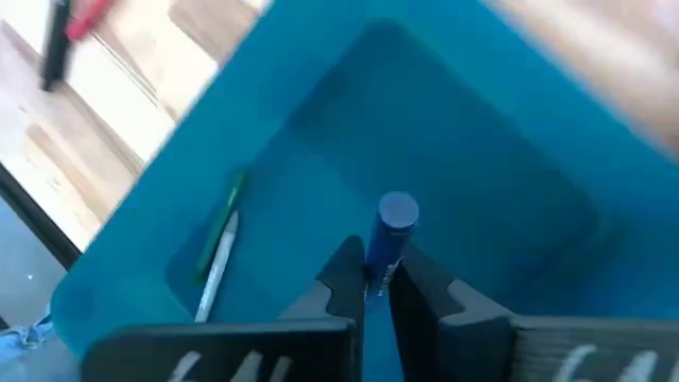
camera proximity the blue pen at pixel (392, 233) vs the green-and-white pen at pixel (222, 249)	blue pen
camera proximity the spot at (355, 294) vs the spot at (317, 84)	spot at (355, 294)
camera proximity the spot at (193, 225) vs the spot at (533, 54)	spot at (533, 54)
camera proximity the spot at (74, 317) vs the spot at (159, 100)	spot at (74, 317)
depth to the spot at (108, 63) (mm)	242
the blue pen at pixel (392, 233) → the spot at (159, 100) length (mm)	228
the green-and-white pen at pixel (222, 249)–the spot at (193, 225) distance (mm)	26
